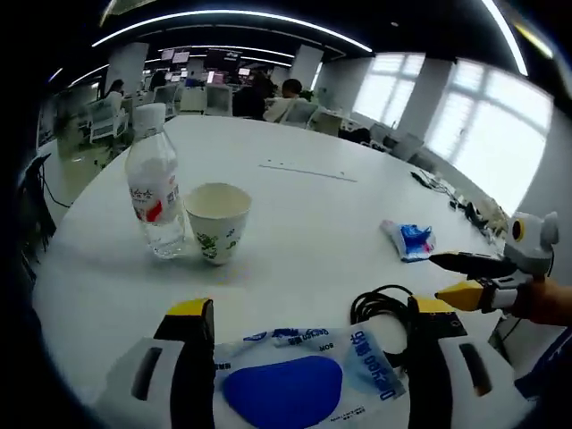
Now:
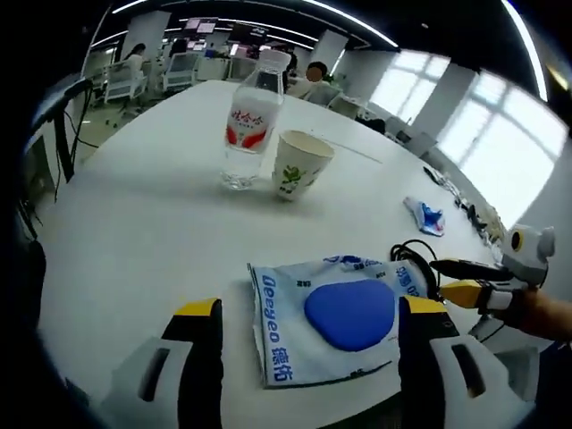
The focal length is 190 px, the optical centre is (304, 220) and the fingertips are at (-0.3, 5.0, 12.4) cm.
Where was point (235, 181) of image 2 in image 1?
[161, 251]
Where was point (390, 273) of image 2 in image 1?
[340, 342]
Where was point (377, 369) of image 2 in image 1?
out of view
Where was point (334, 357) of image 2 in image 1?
out of view
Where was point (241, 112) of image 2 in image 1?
[132, 188]
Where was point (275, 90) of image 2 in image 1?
[159, 156]
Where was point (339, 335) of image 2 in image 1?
[266, 425]
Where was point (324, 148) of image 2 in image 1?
[241, 203]
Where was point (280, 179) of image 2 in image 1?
[199, 245]
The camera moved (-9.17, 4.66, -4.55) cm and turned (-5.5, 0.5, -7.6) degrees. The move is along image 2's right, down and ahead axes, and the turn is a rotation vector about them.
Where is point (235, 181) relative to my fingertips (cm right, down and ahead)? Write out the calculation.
Match in image 1: (161, 251)
Lens distortion: too large to triangulate
Estimated depth ~ 22.7 cm
Right of the camera ~ -8.8 cm
Down from the camera ~ -5.0 cm
Offset = (right, down, depth) - fingertips = (-8.8, -5.0, 22.7) - (-0.3, 5.0, 12.4) = (-8.5, -10.0, 10.3) cm
If I closed now, would that point be between the fingertips? no
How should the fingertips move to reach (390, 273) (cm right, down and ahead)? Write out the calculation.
Match in image 1: (340, 342)
Lens distortion: too large to triangulate
Estimated depth ~ 22.3 cm
Right of the camera ~ 11.2 cm
Down from the camera ~ 6.8 cm
Offset = (right, down, depth) - fingertips = (11.2, 6.8, 22.3) - (-0.3, 5.0, 12.4) = (11.5, 1.8, 9.9) cm
If I closed now, would that point be between the fingertips? no
